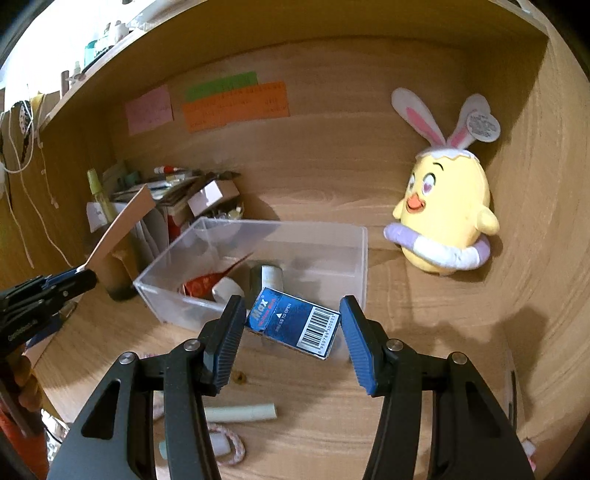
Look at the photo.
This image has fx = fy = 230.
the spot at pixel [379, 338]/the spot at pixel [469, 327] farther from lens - the spot at pixel [469, 327]
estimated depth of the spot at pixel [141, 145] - 411 millimeters
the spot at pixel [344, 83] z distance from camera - 287 millimeters
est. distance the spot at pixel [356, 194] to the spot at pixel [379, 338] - 350 millimeters
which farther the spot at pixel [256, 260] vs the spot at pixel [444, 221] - the spot at pixel [256, 260]
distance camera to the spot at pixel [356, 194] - 393 millimeters
